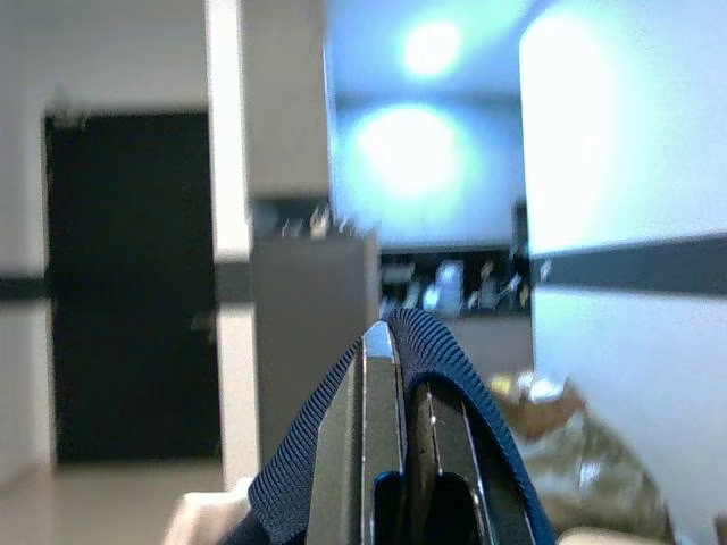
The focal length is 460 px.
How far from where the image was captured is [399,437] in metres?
0.07

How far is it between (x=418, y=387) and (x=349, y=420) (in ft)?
0.04

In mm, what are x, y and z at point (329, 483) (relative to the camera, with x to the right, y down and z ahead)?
(-5, 31, 68)

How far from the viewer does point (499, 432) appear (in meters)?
0.07

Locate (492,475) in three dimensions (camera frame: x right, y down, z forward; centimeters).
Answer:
(1.9, 3.1, 7.0)

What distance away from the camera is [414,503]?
6.8 cm

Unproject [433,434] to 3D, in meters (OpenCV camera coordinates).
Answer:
(0.010, 0.025, 0.072)

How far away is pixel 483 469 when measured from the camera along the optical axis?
0.07m

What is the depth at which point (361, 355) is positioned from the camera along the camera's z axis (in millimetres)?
90

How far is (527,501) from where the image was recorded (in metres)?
0.07

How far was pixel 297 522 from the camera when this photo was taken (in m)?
0.09

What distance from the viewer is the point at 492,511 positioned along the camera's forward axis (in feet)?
0.21

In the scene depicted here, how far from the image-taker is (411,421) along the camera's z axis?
7.7 centimetres
